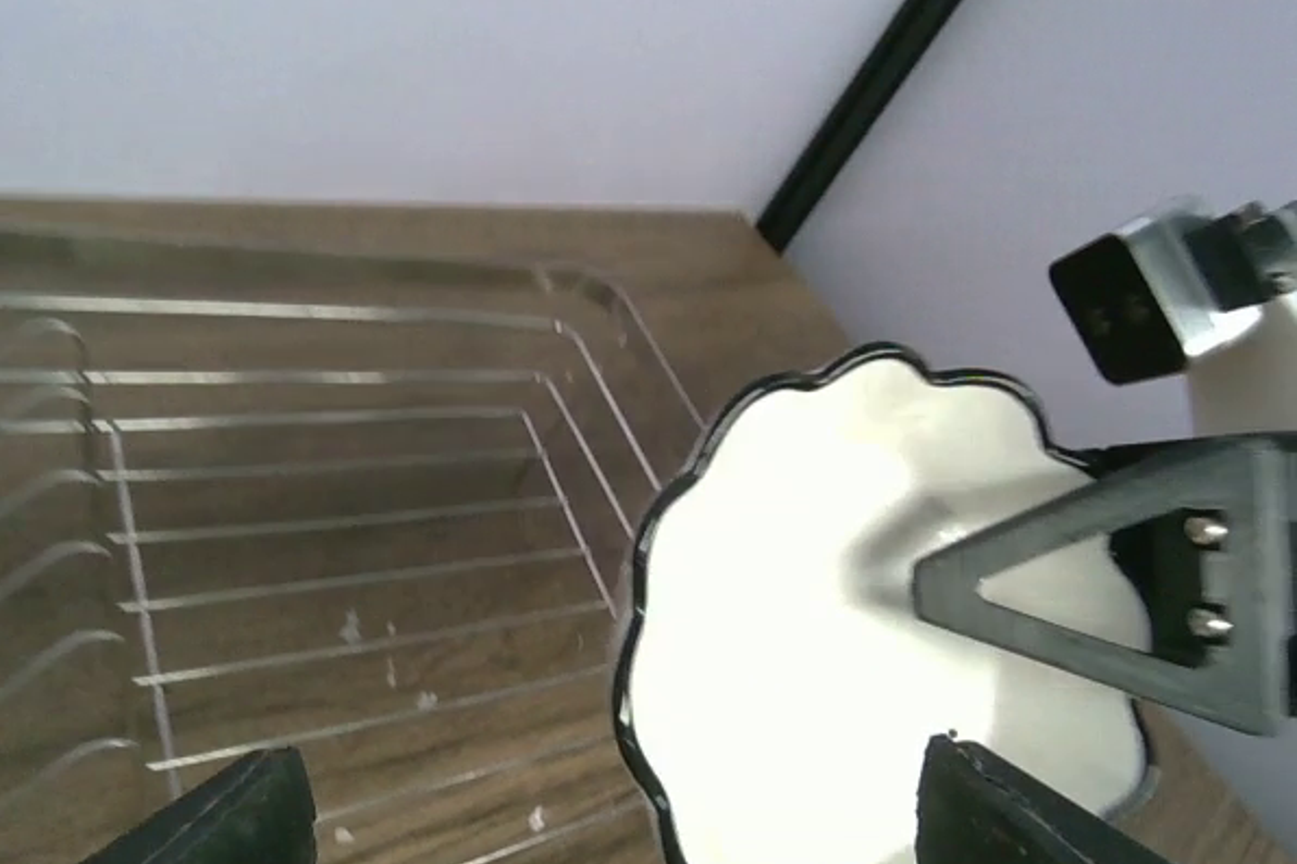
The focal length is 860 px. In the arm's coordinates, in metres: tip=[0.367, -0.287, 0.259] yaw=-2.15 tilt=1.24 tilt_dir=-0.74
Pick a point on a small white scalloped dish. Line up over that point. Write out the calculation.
Small white scalloped dish: at (786, 690)
Where the gripper would land: below the picture
Gap right in the picture ≈ 0.080 m
Gap up in the picture ≈ 0.069 m
Picture right, in the arm's axes = (cos(yaw), sin(yaw)) = (cos(-2.15), sin(-2.15)) = (-0.547, -0.837)
Picture up, in the arm's axes = (-sin(yaw), cos(yaw)) = (0.837, -0.547)
Move = gap right × picture right + gap up × picture up = 0.080 × (-0.547, -0.837) + 0.069 × (0.837, -0.547) = (0.014, -0.105) m
Goal = tip + move = (0.367, -0.287) + (0.014, -0.105) = (0.381, -0.392) m
Length of the move = √(0.014² + (-0.105)²) = 0.106 m
Already lined up (within 0.02 m)? 0.106 ≥ 0.02, so no
